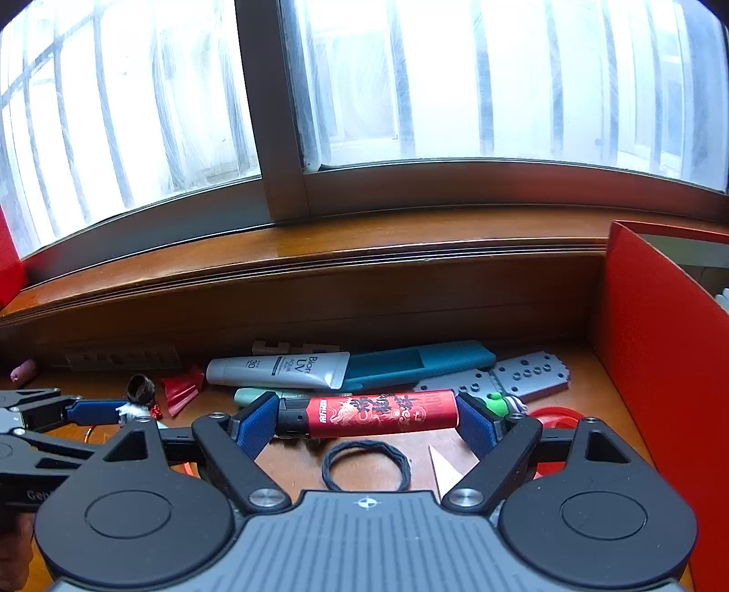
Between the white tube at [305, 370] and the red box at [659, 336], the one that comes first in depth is the red box.
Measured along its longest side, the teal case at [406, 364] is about 12 centimetres.
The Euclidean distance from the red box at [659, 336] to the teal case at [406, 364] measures 20 centimetres.
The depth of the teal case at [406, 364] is 27 centimetres.
